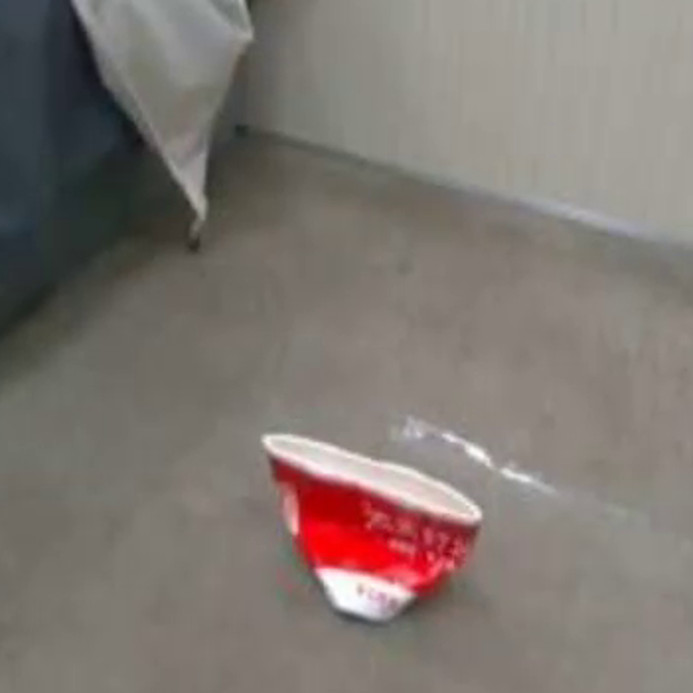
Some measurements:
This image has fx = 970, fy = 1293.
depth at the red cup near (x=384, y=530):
692 millimeters.
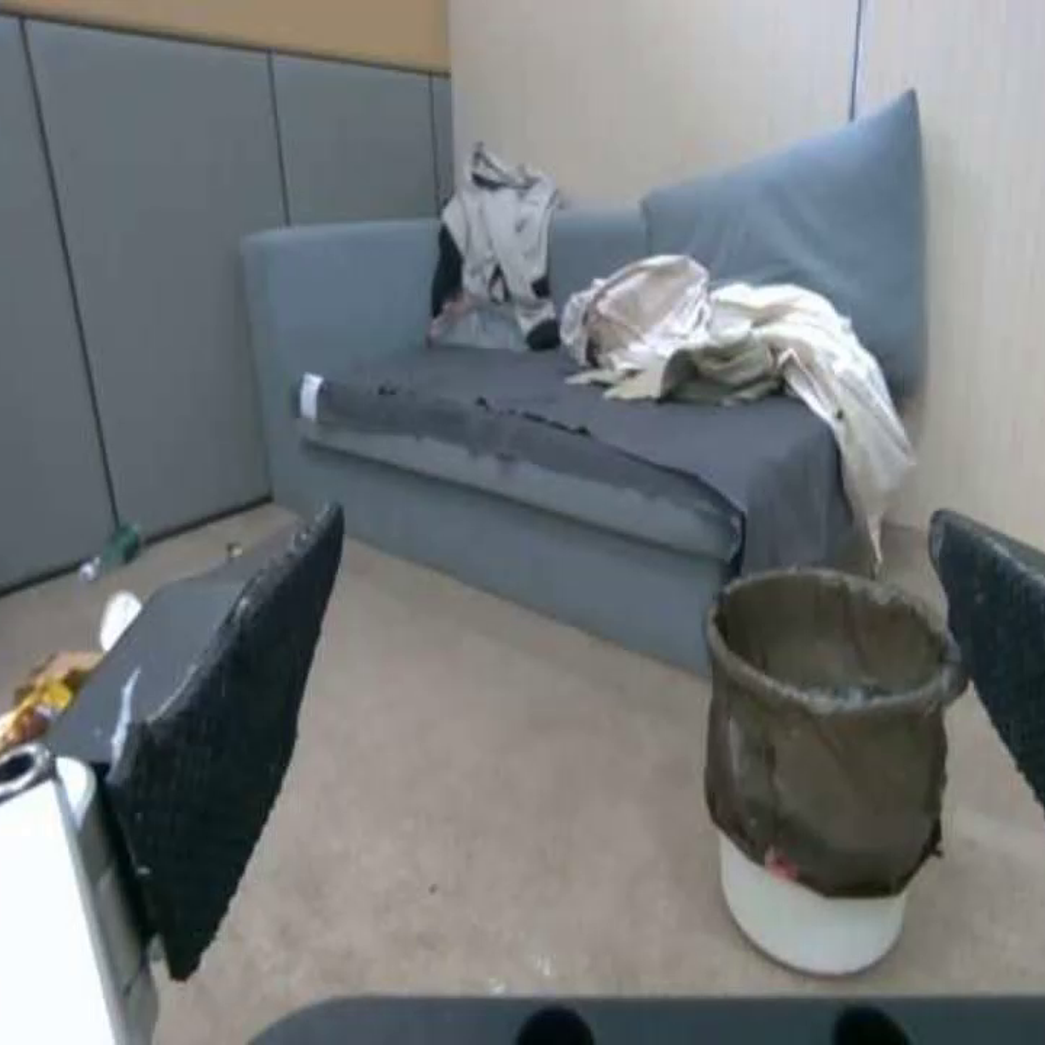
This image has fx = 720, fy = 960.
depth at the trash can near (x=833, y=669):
859 millimeters.
